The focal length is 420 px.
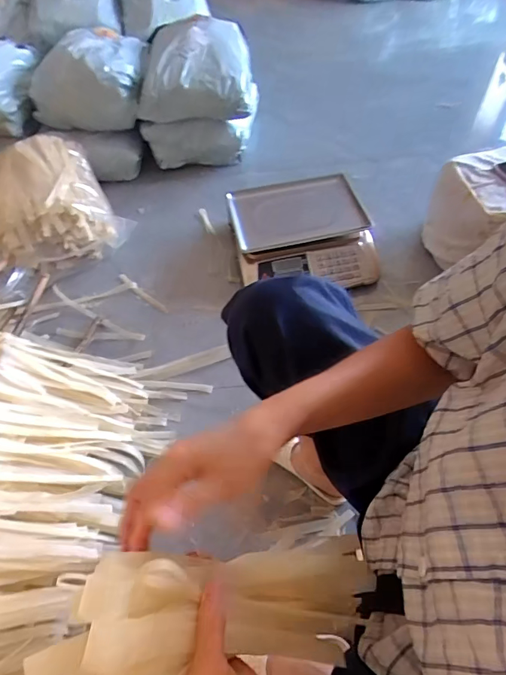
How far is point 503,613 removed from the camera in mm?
232

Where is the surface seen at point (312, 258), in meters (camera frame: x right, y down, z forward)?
(0.146, -0.194, 1.037)

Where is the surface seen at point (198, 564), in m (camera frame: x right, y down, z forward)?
(-0.040, 0.165, 0.308)

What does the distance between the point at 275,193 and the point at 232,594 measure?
0.992 m

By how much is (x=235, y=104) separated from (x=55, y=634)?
4.275 feet

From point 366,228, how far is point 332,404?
0.767 m

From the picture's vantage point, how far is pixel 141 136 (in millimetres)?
1336

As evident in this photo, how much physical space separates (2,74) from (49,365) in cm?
104.5

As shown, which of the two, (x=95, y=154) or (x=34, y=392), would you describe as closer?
(x=34, y=392)

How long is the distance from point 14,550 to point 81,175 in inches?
36.76

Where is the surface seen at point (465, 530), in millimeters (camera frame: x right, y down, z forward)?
(129, 117, 257)

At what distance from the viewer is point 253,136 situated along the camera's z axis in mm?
1335

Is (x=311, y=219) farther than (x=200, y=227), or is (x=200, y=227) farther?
(x=200, y=227)

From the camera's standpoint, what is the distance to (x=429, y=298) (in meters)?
0.388

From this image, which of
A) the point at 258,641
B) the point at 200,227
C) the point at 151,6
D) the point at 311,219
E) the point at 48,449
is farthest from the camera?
the point at 151,6

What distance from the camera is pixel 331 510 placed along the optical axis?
767mm

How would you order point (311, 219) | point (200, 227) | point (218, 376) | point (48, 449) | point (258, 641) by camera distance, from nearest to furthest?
point (258, 641) → point (48, 449) → point (218, 376) → point (311, 219) → point (200, 227)

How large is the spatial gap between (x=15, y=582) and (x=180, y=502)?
0.511 meters

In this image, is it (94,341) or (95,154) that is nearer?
(94,341)

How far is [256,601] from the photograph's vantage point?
0.335m

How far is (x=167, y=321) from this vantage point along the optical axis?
3.376 feet

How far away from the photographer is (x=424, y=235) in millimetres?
1097

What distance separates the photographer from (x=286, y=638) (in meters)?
0.339
